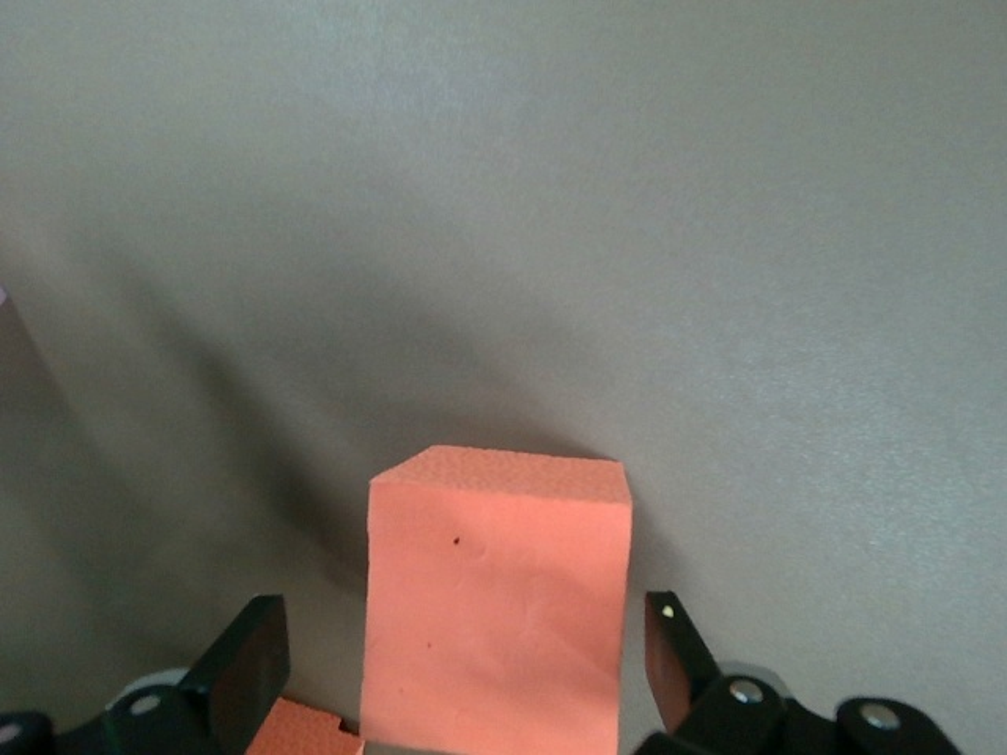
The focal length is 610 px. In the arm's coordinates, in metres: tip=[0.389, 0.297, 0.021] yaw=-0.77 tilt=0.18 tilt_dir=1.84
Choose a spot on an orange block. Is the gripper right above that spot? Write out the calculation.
Orange block: pixel (501, 546)
Spot straight below the gripper: (467, 601)
Offset right in the picture ≈ 0.015 m
Offset up in the picture ≈ 0.025 m
Picture right, in the arm's axes = (cos(yaw), sin(yaw)) = (cos(-0.77), sin(-0.77)) = (0.718, -0.696)
Picture up, in the arm's axes = (-sin(yaw), cos(yaw)) = (0.696, 0.718)
Move = offset right * picture right + offset up * picture up = 0.015 * (0.718, -0.696) + 0.025 * (0.696, 0.718) = (0.028, 0.008) m
Goal = tip + move = (0.389, 0.297) + (0.028, 0.008) = (0.417, 0.305) m
Length of the move = sqrt(0.028^2 + 0.008^2) = 0.029 m
Lined up (within 0.02 m)? 0.029 >= 0.02, so no
